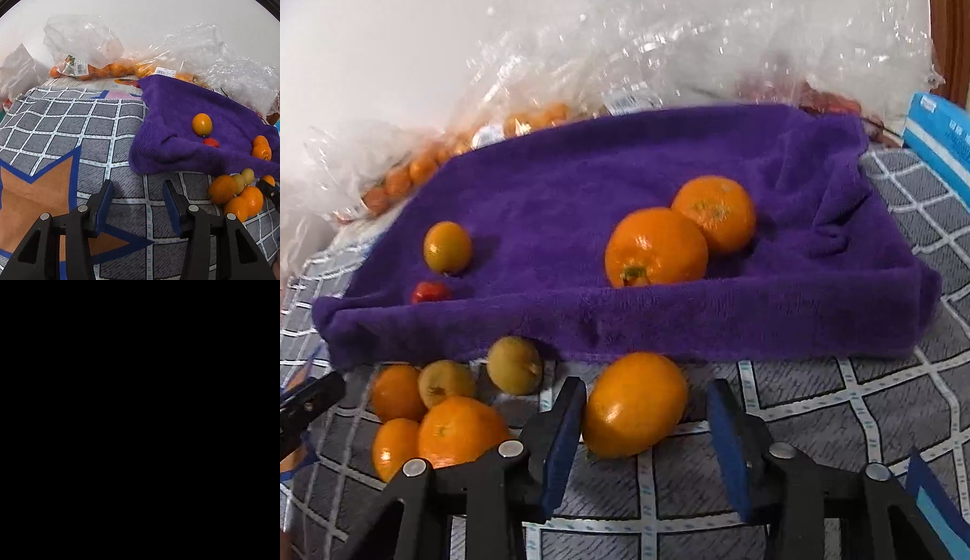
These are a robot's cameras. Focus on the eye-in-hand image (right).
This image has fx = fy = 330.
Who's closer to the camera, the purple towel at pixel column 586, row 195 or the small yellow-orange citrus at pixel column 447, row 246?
small yellow-orange citrus
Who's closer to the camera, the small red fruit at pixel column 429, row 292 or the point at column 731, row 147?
small red fruit at pixel column 429, row 292
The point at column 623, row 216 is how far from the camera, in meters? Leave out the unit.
0.204
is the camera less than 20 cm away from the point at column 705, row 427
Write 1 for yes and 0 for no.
1
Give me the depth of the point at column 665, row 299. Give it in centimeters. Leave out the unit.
11.4
